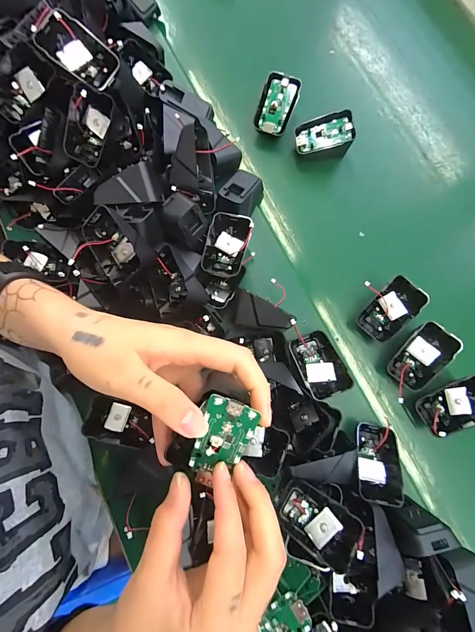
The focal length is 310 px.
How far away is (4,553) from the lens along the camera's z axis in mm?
188

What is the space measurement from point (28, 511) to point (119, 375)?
0.134 meters

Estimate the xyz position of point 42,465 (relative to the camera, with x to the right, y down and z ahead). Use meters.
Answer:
(-0.151, 0.116, 0.243)

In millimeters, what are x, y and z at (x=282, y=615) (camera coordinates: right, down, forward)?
(39, 257, 268)

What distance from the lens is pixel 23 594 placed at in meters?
0.194

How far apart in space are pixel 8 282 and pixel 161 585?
23.4 cm

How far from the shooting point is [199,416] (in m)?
0.185

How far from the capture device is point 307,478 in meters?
0.289

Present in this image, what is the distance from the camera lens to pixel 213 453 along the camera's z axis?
19.6 cm

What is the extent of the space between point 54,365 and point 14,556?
0.178 meters

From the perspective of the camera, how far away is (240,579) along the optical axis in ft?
0.529

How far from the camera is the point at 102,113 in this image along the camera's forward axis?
1.040 ft

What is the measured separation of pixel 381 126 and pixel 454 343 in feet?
0.971

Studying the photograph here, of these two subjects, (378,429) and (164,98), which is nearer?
(378,429)

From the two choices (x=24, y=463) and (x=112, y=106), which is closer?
(x=24, y=463)

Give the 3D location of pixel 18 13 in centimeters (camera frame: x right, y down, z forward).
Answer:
(-22.9, -31.7, 32.7)

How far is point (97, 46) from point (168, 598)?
453mm

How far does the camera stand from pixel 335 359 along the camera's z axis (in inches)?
12.88

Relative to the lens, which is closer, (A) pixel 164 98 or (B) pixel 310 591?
(B) pixel 310 591

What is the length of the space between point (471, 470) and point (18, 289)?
106.3 cm

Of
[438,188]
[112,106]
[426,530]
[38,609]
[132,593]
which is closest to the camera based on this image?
[132,593]

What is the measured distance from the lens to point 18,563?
19.2 centimetres

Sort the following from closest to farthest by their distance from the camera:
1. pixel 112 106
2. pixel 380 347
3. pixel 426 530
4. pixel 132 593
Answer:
pixel 132 593 → pixel 426 530 → pixel 112 106 → pixel 380 347
